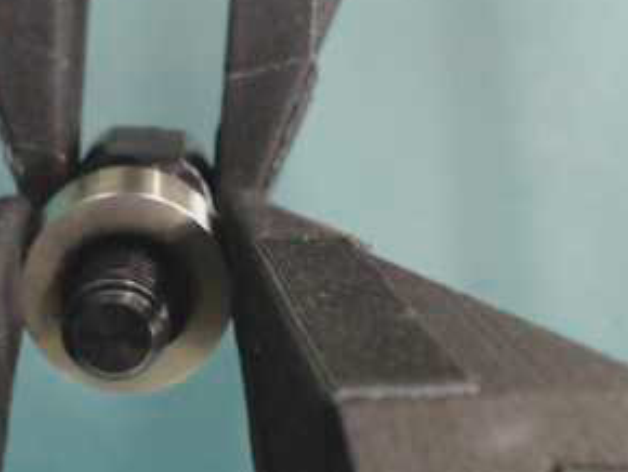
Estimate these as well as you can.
What distance separates the surface at column 477, row 224 from the camera? A rough figure will do.
33 cm
Depth estimate for the surface at column 334, row 280, please. A rough figure will do.
13 cm
the depth at the surface at column 315, row 191? A rough figure will do.
32 cm
Looking at this photo, what's the depth of the surface at column 505, row 280? A rough figure will do.
32 cm
How far would I have to move to get from the surface at column 85, row 423 to the surface at column 479, row 273 in a straight line? A rough figure will do.
10 cm
